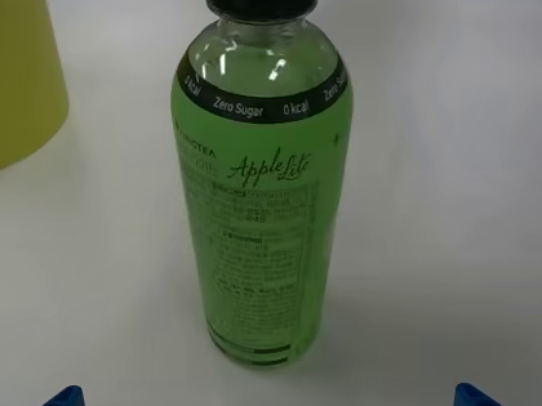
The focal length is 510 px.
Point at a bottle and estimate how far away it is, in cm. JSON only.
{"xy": [261, 148], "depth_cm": 15.5}
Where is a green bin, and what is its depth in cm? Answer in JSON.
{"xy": [5, 22], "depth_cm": 32.0}
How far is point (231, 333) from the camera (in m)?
0.247
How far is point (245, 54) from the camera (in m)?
0.148
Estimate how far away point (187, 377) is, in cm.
26.8
